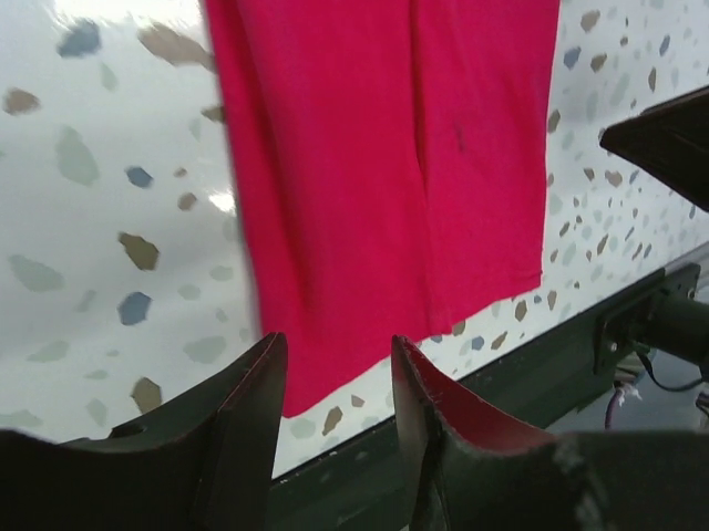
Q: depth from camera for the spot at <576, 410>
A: 17.9 inches
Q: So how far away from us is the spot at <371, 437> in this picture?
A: 11.5 inches
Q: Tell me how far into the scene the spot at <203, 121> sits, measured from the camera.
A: 7.0 inches
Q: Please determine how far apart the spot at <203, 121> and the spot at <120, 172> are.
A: 1.5 inches
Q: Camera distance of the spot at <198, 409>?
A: 3.2 inches
